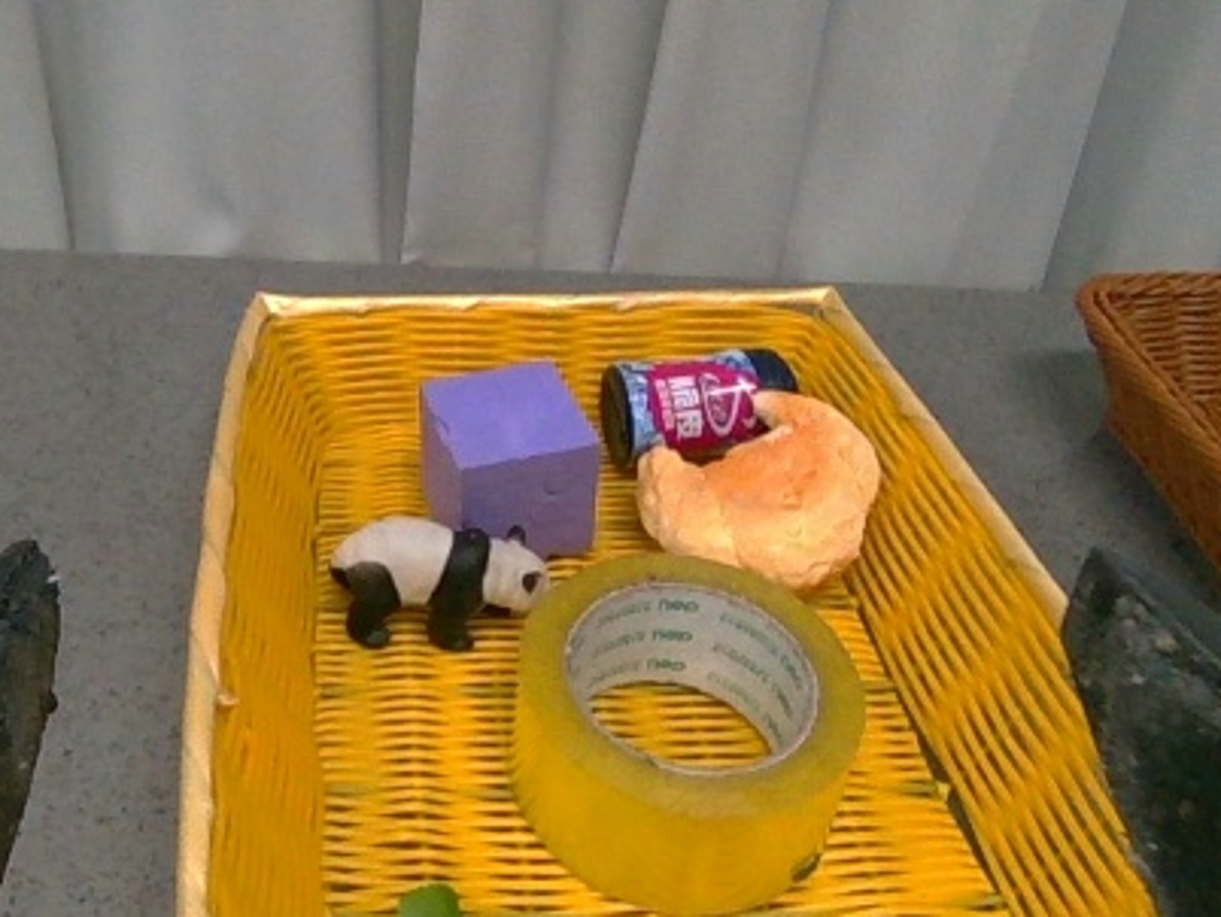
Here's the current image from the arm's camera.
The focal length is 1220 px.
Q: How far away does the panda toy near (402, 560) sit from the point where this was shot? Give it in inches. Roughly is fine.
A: 17 in.
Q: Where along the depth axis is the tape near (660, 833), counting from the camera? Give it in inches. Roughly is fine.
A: 14 in.
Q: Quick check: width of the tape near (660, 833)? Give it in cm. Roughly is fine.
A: 10 cm.
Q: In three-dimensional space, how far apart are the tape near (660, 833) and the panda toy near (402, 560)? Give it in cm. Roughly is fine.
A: 14 cm.
